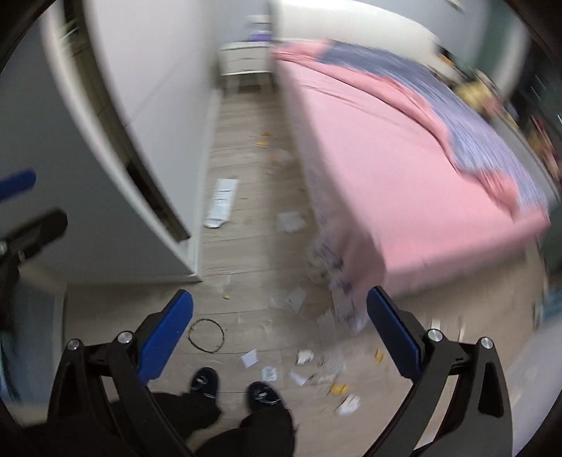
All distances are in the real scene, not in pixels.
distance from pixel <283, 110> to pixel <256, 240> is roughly 121 cm
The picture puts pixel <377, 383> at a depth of 64 cm.
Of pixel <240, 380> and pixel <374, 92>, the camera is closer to pixel <240, 380>.
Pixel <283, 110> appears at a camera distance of 155 cm.
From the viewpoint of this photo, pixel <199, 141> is 109 cm away.
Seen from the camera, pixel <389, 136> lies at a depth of 66 cm.
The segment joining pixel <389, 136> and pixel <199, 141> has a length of 98 cm.
